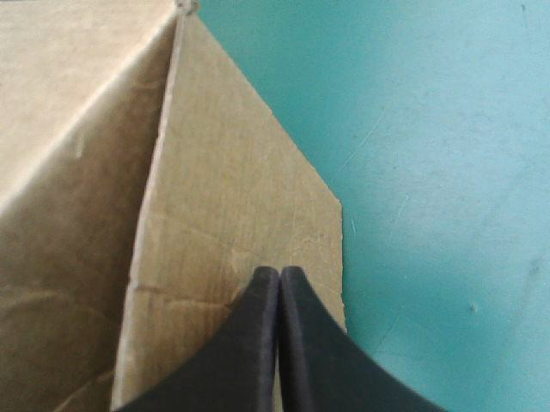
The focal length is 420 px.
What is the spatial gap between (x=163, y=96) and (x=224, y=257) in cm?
4.7

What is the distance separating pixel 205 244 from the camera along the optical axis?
0.361ft

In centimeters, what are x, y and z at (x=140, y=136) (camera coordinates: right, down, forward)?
(-3.1, -1.1, 9.7)

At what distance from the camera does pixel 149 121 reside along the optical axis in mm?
99

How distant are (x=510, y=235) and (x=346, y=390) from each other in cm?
19.9

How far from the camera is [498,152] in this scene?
0.776ft

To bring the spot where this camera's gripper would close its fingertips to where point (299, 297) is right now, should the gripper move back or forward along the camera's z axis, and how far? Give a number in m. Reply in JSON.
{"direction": "back", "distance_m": 0.024}

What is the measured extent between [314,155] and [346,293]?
0.09 metres

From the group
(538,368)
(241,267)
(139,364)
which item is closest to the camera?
(139,364)

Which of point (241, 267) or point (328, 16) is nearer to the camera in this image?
point (241, 267)

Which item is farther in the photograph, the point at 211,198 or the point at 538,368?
the point at 538,368

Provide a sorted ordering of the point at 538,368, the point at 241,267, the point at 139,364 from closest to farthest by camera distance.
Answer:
the point at 139,364, the point at 241,267, the point at 538,368

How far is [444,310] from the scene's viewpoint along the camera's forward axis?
9.14 inches

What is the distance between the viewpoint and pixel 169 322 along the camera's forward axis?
3.71 inches

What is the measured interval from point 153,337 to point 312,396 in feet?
0.13

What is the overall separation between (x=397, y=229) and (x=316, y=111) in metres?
0.09

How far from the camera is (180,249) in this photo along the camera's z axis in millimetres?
100

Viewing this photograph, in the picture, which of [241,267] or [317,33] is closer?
[241,267]

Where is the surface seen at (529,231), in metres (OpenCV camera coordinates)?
(0.134, 0.024, 0.224)

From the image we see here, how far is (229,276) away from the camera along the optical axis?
12.0 centimetres

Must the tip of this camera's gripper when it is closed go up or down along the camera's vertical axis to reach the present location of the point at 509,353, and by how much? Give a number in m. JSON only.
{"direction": "down", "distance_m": 0.053}

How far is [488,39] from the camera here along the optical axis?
0.820ft

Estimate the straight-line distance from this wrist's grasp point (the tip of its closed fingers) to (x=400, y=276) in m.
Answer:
0.14

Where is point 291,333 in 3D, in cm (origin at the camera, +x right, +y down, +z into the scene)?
(0.4, 3.0, 8.5)

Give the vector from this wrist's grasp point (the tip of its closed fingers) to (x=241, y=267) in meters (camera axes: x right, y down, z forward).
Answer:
(-0.011, -0.008, 0.006)

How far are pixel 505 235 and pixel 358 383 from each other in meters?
0.20

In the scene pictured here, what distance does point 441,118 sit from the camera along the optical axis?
9.86 inches
